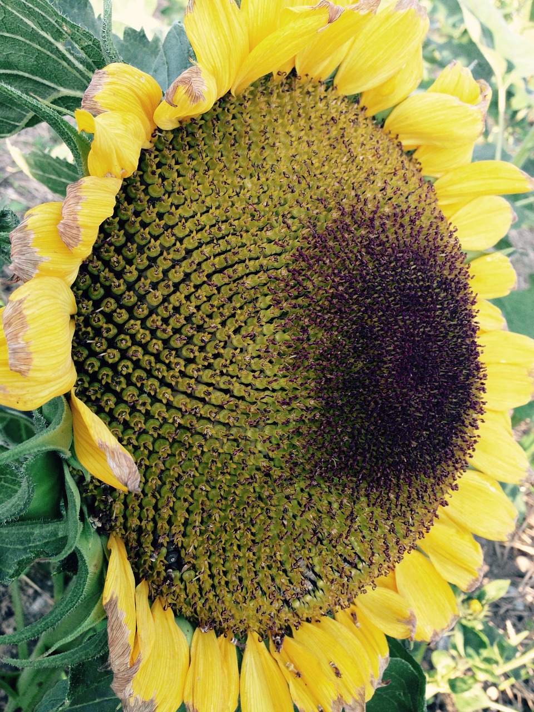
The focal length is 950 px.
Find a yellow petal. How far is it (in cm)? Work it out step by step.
Position in the image: (120, 617)
Edge pixels: (114, 534), (123, 696)
Span in pixels = sqrt((123 - 114)^2 + (696 - 534)^2) = 162 px
Actual span: about 6.2 cm
Depth = focal length * actual span / span in pixels = 950 * 6.2 / 162 = 36.4 cm
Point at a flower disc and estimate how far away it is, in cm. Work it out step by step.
Position in the image: (278, 359)
Edge pixels: (266, 632), (291, 81)
Span in pixels = sqrt((291 - 266)^2 + (632 - 81)^2) = 552 px
Actual span: about 22.1 cm
Depth = focal length * actual span / span in pixels = 950 * 22.1 / 552 = 38.0 cm
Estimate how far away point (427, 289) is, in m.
0.40
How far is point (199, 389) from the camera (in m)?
0.37
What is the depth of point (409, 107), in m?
0.46
